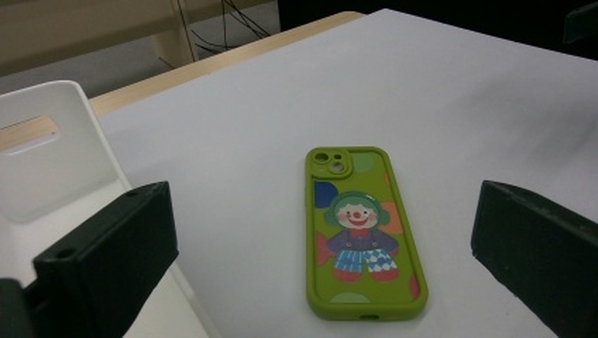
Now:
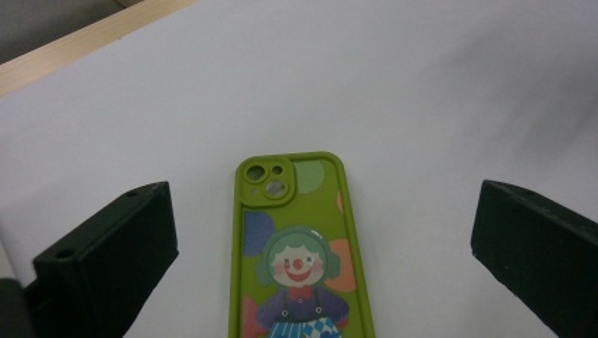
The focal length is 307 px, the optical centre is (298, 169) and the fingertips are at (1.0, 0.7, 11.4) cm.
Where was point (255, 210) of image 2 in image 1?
[322, 180]
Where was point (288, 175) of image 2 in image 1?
[347, 160]
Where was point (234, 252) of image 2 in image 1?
[308, 205]
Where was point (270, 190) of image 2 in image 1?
[333, 169]
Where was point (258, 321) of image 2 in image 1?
[329, 249]
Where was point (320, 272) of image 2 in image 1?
[375, 221]
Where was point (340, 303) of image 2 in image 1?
[391, 240]
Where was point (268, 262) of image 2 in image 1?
[334, 213]
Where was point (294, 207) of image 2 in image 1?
[352, 180]
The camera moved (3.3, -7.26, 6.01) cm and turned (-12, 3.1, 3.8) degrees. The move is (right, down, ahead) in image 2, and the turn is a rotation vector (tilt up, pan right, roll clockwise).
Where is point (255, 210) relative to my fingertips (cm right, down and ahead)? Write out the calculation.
Same point in image 1: (322, 180)
Lens distortion: small
Without the rotation = (322, 180) rotated by (12, -3.1, -3.8) degrees = (304, 114)
Disparity in y = 114 − 210 = -96 px
Pixels from centre = 114 − 169 = -55 px
Depth = (focal length × move down − pixels from centre × move ahead) / disparity = (307 × (-7.26) − (-55) × 6.01) / (-96) = (-2228.82 − (-330.55)) / (-96) = -1898.27 / (-96) = 19.8 cm
Right of the camera = (x − centre x) × depth / focal length = (255 − 298) × 19.8 / 307 = -2.8 cm
Down from the camera = (y − centre y) × depth / focal length = (210 − 169) × 19.8 / 307 = 2.6 cm
From the fingertips = (right, down, depth) − fingertips = (-2.8, 2.6, 19.8) − (1.0, 0.7, 11.4) = (-3.8, 1.9, 8.4) cm
Would closing now pinch that exact spot? no
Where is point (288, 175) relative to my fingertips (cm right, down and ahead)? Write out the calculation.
Same point in image 1: (347, 160)
Lens distortion: small
Without the rotation = (347, 160) rotated by (12, -3.1, -3.8) degrees = (328, 92)
Disparity in y = 92 − 175 = -83 px
Pixels from centre = 92 − 169 = -77 px
Depth = (focal length × move down − pixels from centre × move ahead) / disparity = (307 × (-7.26) − (-77) × 6.01) / (-83) = (-2228.82 − (-462.77)) / (-83) = -1766.05 / (-83) = 21.3 cm
Right of the camera = (x − centre x) × depth / focal length = (288 − 298) × 21.3 / 307 = -0.7 cm
Down from the camera = (y − centre y) × depth / focal length = (175 − 169) × 21.3 / 307 = 0.4 cm
From the fingertips = (right, down, depth) − fingertips = (-0.7, 0.4, 21.3) − (1.0, 0.7, 11.4) = (-1.7, -0.3, 9.9) cm
Would closing now pinch that exact spot? no
